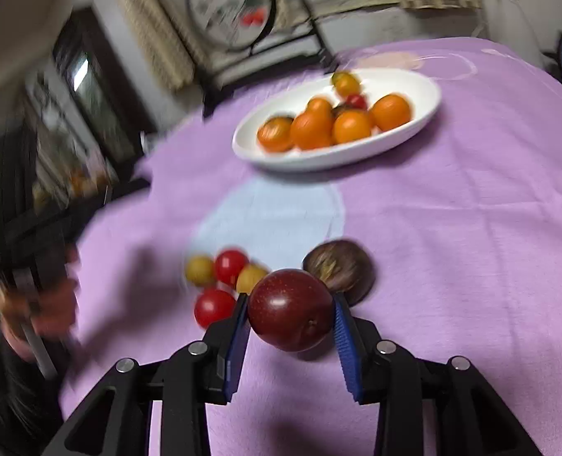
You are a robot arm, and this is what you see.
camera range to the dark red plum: 9.9 centimetres
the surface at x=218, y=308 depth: 14.5 centimetres
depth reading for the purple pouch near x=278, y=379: not in this picture
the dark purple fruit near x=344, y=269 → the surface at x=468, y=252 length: 7.6 centimetres
